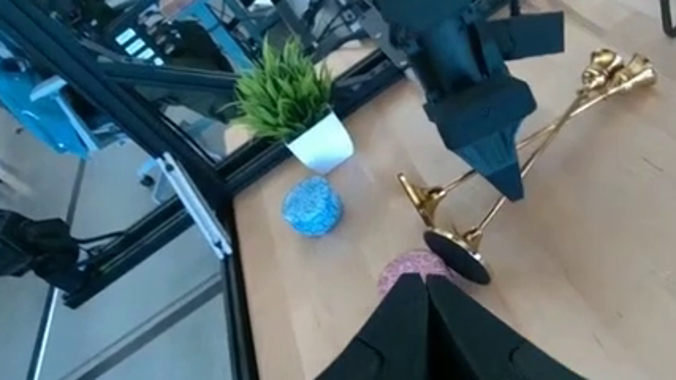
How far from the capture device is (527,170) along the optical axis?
46.9 centimetres

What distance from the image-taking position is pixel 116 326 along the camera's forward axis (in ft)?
7.51

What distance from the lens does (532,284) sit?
39.4 cm

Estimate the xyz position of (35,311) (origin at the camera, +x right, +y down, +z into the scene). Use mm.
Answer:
(-1592, 644, 2820)

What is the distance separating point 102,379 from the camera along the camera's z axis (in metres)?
2.10

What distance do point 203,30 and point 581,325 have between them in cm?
185.8

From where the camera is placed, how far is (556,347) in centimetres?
35.2

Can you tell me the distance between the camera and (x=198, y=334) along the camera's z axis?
1.94 m

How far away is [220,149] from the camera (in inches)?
29.82

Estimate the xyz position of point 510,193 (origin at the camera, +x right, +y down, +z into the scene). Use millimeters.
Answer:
(133, 3, 388)

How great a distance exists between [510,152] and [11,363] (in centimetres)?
293.5

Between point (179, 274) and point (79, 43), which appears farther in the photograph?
point (179, 274)

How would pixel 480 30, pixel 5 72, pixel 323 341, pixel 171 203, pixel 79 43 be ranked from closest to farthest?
pixel 480 30 < pixel 323 341 < pixel 79 43 < pixel 171 203 < pixel 5 72

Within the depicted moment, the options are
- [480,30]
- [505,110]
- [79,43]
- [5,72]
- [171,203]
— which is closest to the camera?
[505,110]

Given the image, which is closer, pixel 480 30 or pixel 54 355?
pixel 480 30

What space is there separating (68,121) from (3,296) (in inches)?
57.17

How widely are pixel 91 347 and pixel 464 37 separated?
94.29 inches

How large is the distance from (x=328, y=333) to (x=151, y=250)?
37.7 centimetres

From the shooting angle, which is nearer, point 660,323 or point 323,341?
point 660,323

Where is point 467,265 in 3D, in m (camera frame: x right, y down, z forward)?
(0.104, 0.060, 0.403)

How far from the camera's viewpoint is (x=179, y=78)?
0.63 m

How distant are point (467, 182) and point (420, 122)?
5.18 inches

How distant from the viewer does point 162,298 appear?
223.7cm
